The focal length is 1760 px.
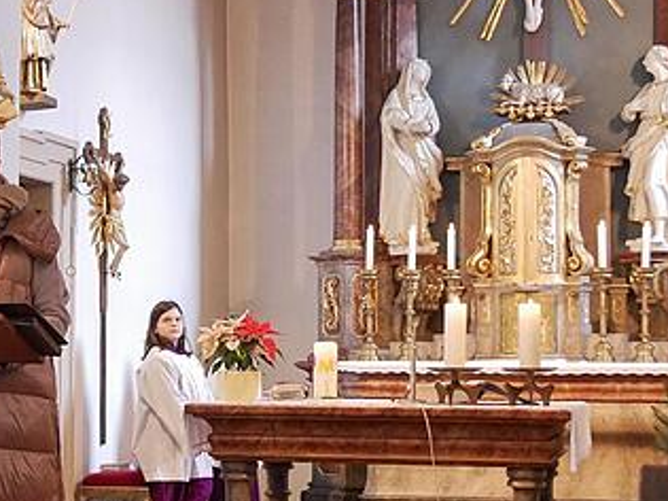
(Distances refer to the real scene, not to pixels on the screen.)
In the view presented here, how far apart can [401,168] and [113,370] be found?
9.88 feet

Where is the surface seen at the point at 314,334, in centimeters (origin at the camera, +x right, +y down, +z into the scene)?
(-16, 68, 1441)

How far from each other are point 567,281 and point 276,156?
2.93 meters

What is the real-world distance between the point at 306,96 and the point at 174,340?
4.61m

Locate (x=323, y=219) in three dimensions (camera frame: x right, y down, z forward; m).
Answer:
(-0.09, -0.25, 14.65)

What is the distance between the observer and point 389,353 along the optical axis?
13.5 m

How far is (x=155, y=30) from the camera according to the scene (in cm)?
1303

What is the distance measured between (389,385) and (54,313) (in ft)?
23.4

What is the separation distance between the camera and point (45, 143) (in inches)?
419

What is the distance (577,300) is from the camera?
42.8ft

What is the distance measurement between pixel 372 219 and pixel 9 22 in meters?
6.45

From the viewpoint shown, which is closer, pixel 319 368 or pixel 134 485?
pixel 319 368

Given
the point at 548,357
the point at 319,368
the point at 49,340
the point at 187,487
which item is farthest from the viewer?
the point at 548,357

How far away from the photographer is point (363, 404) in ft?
19.8

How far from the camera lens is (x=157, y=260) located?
12.9 meters

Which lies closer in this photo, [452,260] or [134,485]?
[134,485]

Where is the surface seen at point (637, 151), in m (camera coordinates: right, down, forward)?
(2.22, -0.72, 13.07)

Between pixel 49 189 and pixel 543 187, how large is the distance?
13.3ft

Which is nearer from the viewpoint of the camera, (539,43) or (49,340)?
(49,340)

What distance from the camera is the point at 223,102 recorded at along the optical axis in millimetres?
14750

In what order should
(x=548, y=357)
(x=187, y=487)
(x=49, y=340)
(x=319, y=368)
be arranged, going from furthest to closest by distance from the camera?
1. (x=548, y=357)
2. (x=187, y=487)
3. (x=319, y=368)
4. (x=49, y=340)

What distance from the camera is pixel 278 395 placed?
21.1 ft

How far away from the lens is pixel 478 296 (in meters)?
13.3
